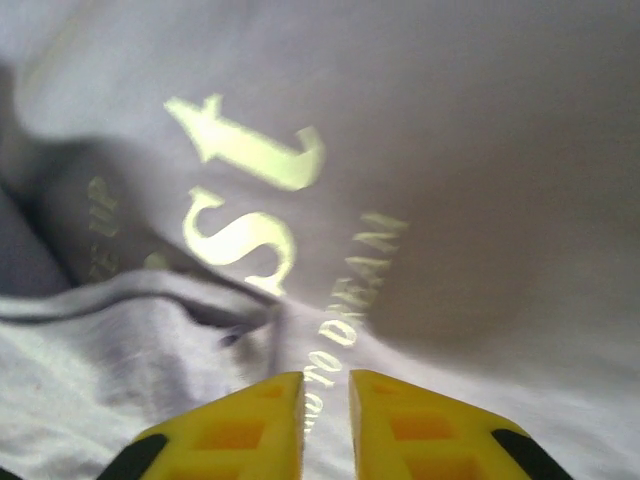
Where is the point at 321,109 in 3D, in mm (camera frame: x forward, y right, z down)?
(85, 0, -28)

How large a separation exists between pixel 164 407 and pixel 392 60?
0.441ft

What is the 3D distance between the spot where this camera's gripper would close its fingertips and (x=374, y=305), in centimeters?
2.4

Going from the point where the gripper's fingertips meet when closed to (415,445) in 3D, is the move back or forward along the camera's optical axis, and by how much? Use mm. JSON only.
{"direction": "back", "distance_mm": 34}

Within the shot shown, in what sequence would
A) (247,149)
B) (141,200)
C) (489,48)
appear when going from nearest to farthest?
(489,48) < (247,149) < (141,200)

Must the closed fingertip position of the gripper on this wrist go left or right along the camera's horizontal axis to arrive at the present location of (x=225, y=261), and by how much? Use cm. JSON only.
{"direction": "left", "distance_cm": 3.0}

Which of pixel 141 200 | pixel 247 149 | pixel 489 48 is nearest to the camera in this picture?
pixel 489 48

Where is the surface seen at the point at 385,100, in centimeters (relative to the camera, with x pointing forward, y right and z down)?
(8.0, 1.3, -2.8)

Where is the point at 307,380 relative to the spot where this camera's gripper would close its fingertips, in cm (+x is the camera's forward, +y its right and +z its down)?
(2.9, -0.6, 0.9)

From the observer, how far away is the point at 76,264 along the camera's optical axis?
5.61 inches

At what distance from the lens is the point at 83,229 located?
0.133 meters

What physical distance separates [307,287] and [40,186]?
0.100 metres

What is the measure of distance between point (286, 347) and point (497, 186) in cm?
7.6

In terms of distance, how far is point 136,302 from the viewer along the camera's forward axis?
0.401 ft

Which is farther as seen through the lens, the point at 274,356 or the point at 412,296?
the point at 274,356

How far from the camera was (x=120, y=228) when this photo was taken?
0.411 feet

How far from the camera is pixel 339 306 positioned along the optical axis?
0.106 m

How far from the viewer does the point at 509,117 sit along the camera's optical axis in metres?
0.073

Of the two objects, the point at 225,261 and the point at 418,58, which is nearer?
the point at 418,58

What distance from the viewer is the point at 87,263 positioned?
0.140m

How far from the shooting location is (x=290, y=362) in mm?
122

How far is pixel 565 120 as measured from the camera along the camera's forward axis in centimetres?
6.9

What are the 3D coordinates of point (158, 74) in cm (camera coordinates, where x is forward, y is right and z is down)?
(9.7, -4.1, -4.1)

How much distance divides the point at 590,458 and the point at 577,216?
65mm

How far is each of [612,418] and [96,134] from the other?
154 mm

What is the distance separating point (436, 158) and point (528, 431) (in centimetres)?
7.6

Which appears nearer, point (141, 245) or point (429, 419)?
point (429, 419)
